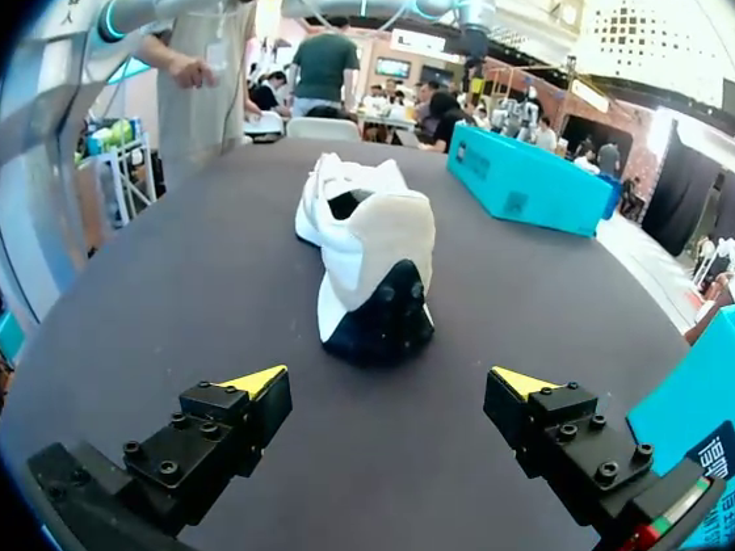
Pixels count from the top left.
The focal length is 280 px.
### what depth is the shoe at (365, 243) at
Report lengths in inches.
Approximately 6.4 in

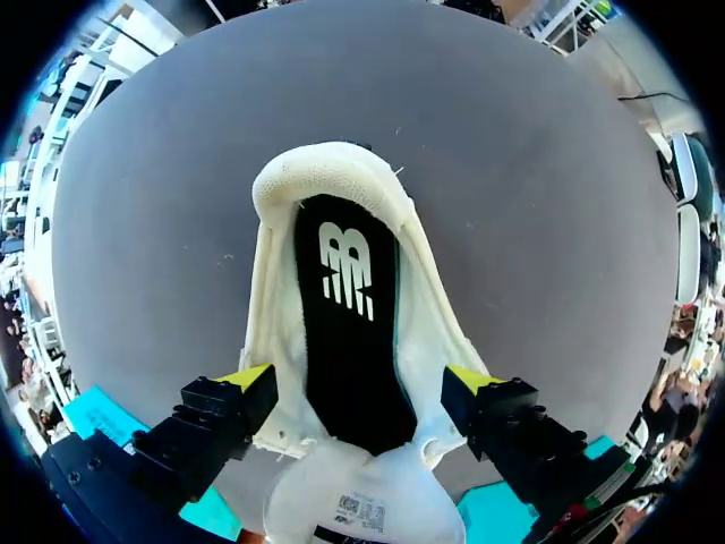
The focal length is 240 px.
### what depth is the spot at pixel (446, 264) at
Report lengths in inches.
Approximately 7.0 in

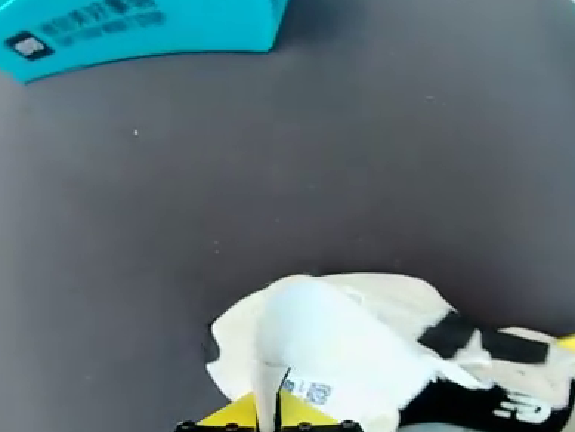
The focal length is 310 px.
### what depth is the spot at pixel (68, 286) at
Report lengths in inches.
Approximately 9.1 in

